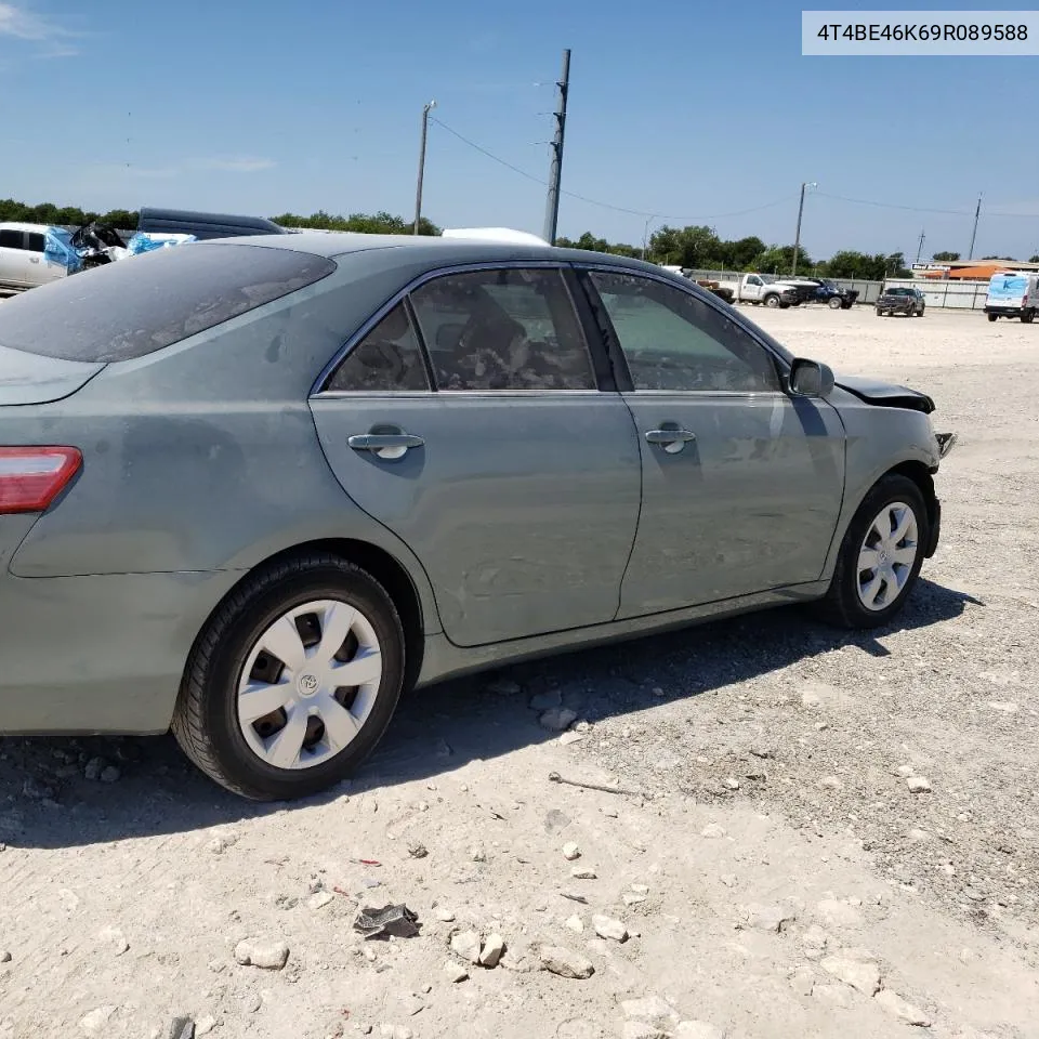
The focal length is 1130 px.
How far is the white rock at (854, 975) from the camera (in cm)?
262.3
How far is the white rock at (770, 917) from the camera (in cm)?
283.4
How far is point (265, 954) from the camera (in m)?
2.57
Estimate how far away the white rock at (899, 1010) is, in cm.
251.6
